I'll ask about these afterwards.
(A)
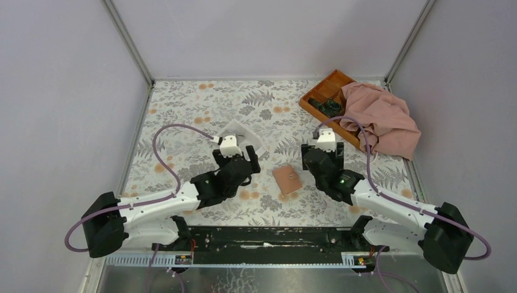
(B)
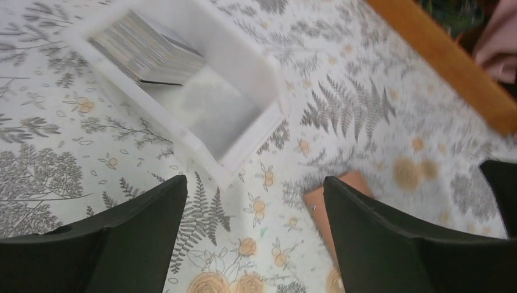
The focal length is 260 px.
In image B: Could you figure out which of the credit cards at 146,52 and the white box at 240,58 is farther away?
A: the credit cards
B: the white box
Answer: B
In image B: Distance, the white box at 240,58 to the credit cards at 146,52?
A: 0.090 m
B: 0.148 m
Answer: A
